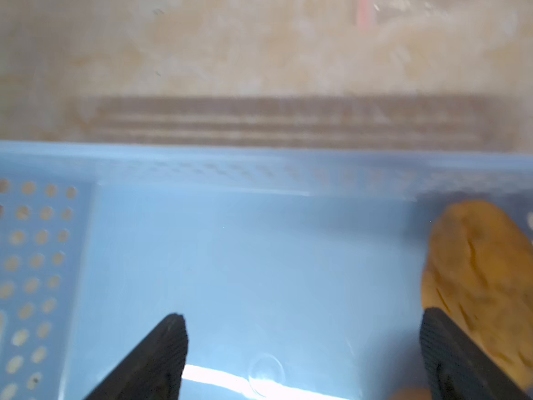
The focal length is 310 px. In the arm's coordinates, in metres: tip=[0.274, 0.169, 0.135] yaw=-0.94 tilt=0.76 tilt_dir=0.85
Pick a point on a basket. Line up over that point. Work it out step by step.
Basket: at (276, 243)
Spot straight below the gripper: (339, 286)
Gap right in the picture ≈ -0.045 m
Gap up in the picture ≈ 0.025 m
Picture right, in the arm's axes = (cos(yaw), sin(yaw)) = (cos(-0.94), sin(-0.94)) = (0.590, -0.808)
Picture up, in the arm's axes = (-sin(yaw), cos(yaw)) = (0.808, 0.590)
Move = gap right × picture right + gap up × picture up = -0.045 × (0.590, -0.808) + 0.025 × (0.808, 0.590) = (-0.006, 0.051) m
Target = tip + move = (0.274, 0.169) + (-0.006, 0.051) = (0.268, 0.220) m
Length of the move = √((-0.006)² + 0.051²) = 0.051 m
Already lined up (within 0.02 m)? 0.051 ≥ 0.02, so no
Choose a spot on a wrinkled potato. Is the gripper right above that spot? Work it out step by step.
Wrinkled potato: at (483, 282)
Spot straight below the gripper: (339, 286)
Gap right in the picture ≈ 0.074 m
Gap up in the picture ≈ 0.009 m
Picture right, in the arm's axes = (cos(yaw), sin(yaw)) = (cos(-0.94), sin(-0.94)) = (0.590, -0.808)
Picture up, in the arm's axes = (-sin(yaw), cos(yaw)) = (0.808, 0.590)
Move = gap right × picture right + gap up × picture up = 0.074 × (0.590, -0.808) + 0.009 × (0.808, 0.590) = (0.051, -0.054) m
Target = tip + move = (0.274, 0.169) + (0.051, -0.054) = (0.325, 0.115) m
Length of the move = √(0.051² + (-0.054)²) = 0.074 m
Lined up (within 0.02 m)? 0.074 ≥ 0.02, so no
